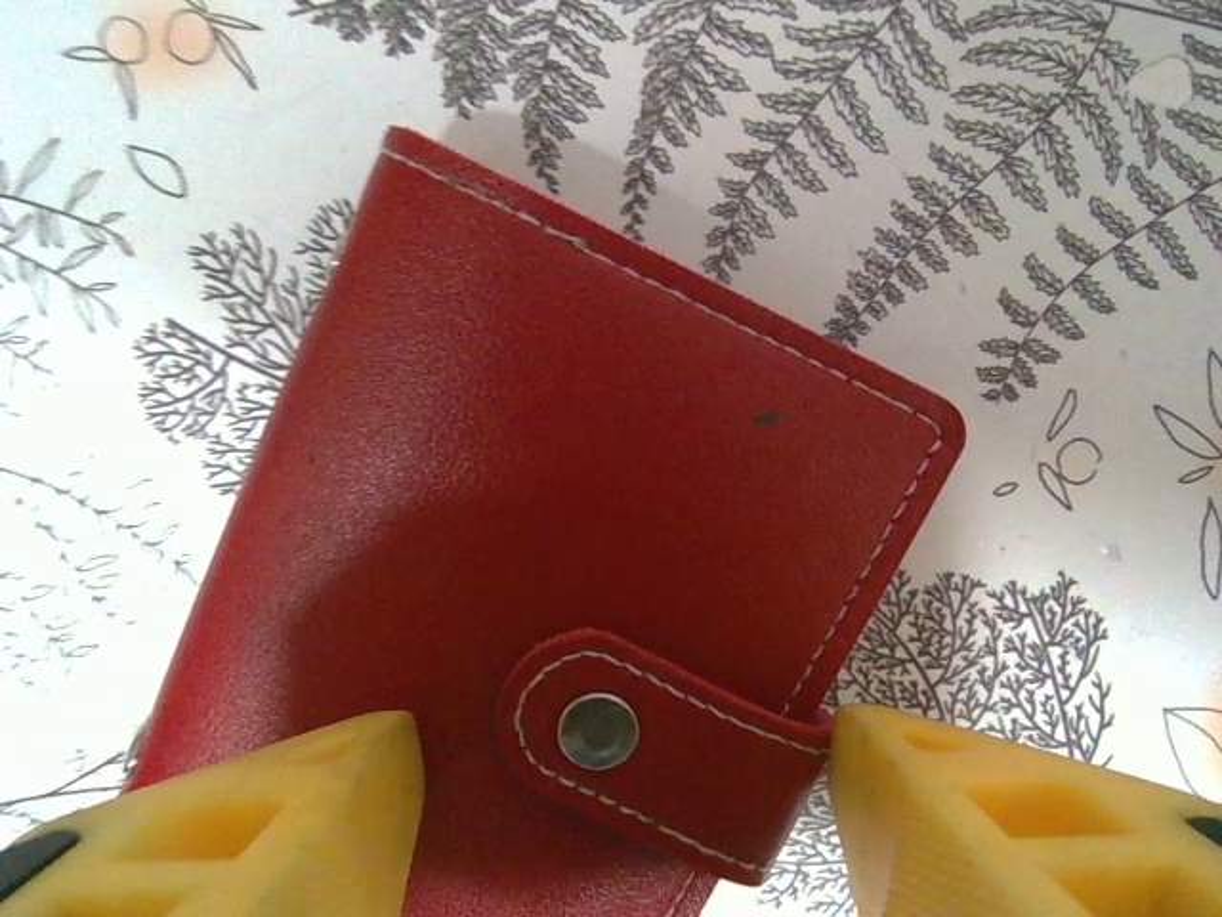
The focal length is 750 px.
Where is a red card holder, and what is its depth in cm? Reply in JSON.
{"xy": [562, 486], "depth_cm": 8.5}
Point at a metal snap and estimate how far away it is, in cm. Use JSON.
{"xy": [600, 730], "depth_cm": 8.6}
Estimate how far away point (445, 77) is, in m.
0.10
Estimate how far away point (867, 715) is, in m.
0.08
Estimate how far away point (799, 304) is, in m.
0.10
